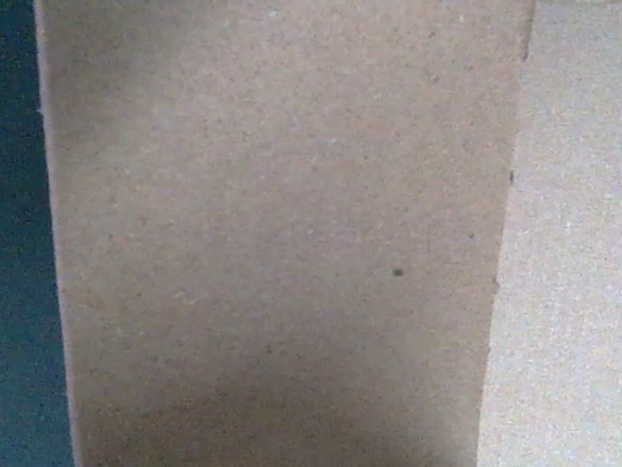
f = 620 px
The spot at (256, 327) to the tall cardboard panel at (285, 252), how far?
0.009 metres.
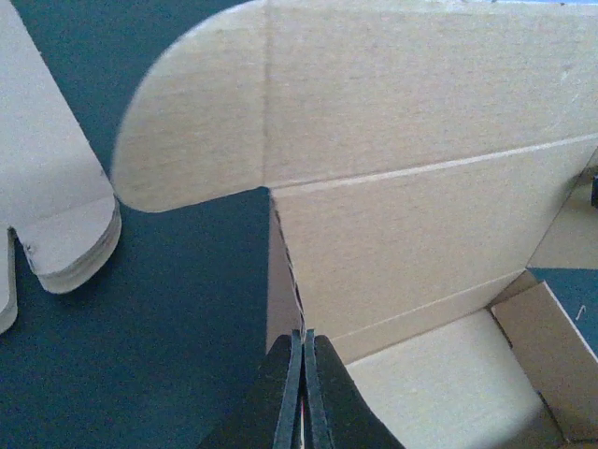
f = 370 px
The spot at (1, 275) to the box at (420, 206), how far?
0.217 metres.
